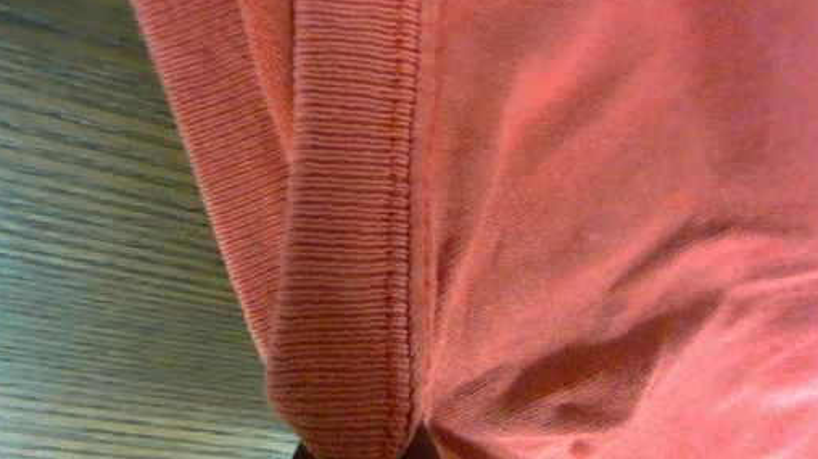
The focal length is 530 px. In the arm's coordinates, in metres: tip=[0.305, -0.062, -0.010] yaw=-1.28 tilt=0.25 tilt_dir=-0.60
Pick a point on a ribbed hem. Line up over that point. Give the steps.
Ribbed hem: at (347, 298)
Where the gripper would land: (363, 408)
Offset right in the image ≈ -0.005 m
Offset up in the image ≈ 0.028 m
Image right, in the arm's axes = (cos(yaw), sin(yaw)) = (cos(-1.28), sin(-1.28)) = (0.287, -0.958)
Image up, in the arm's axes = (-sin(yaw), cos(yaw)) = (0.958, 0.287)
Move = offset right × image right + offset up × image up = -0.005 × (0.287, -0.958) + 0.028 × (0.958, 0.287) = (0.025, 0.013) m
New position = tip + move = (0.305, -0.062) + (0.025, 0.013) = (0.330, -0.049) m
Distance to move = √(0.025² + 0.013²) = 0.028 m
Lined up before the move (within 0.02 m)? 0.028 ≥ 0.02, so no
